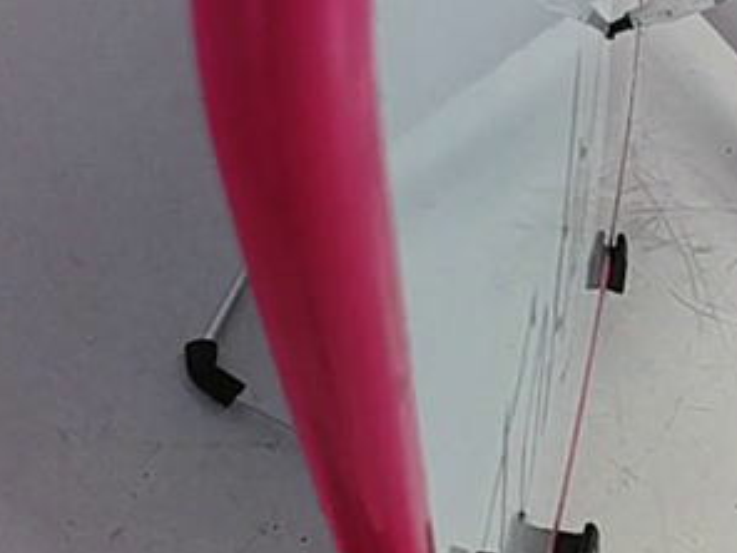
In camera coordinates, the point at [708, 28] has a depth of 685 mm.
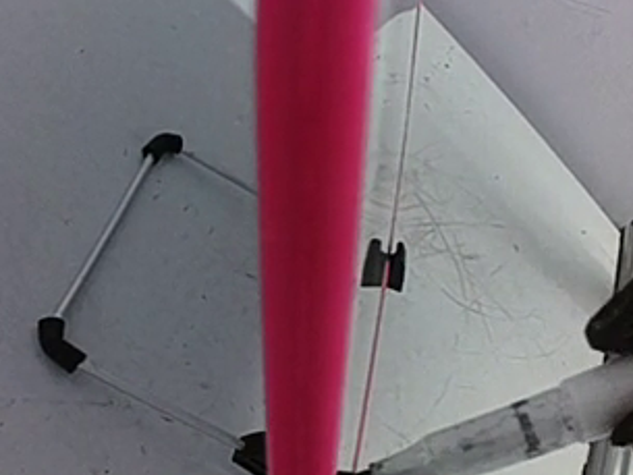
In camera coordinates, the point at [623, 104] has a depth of 733 mm.
